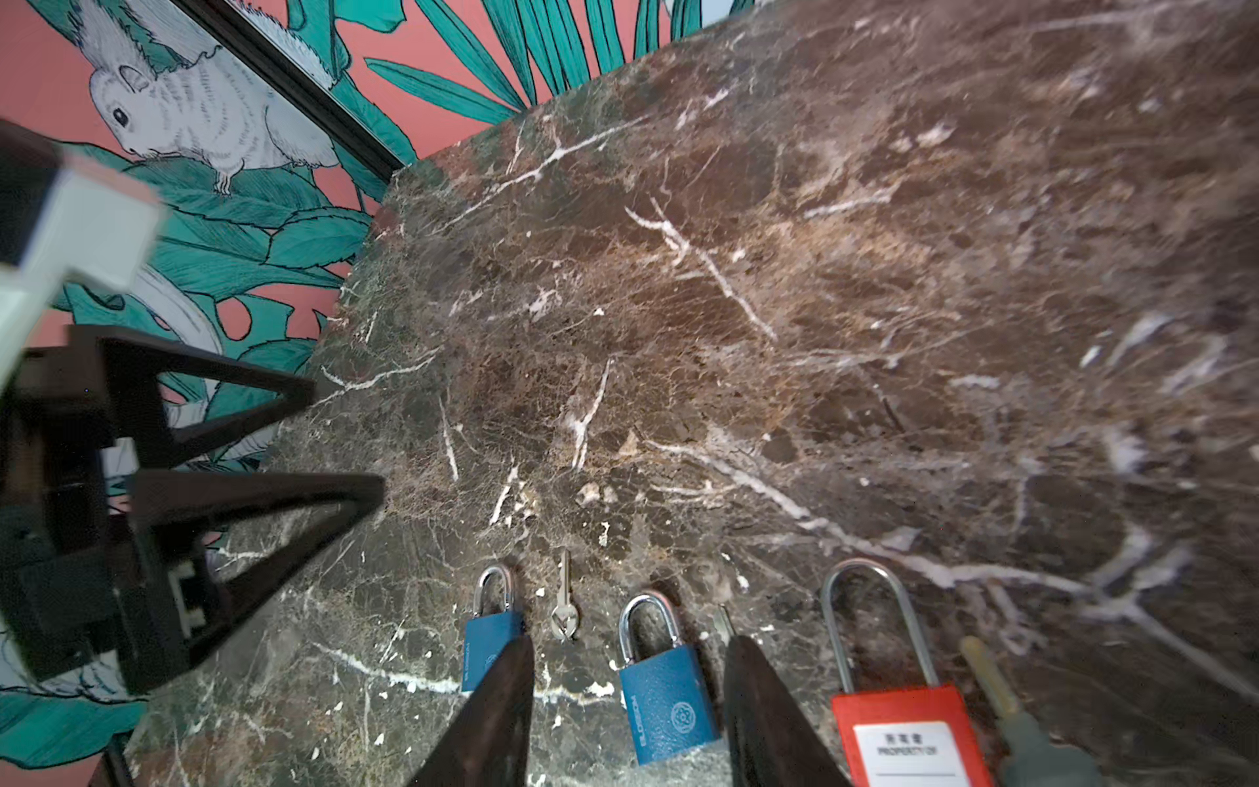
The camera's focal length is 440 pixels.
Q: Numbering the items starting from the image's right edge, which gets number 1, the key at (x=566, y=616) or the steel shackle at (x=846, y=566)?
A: The steel shackle.
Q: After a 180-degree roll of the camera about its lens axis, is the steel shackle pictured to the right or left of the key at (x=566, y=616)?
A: Left.
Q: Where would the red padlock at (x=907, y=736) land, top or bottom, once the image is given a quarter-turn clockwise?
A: Bottom.
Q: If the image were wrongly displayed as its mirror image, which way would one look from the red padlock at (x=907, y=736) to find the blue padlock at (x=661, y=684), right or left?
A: Right.
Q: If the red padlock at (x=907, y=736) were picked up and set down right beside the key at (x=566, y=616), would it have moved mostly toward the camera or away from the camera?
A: Away from the camera.
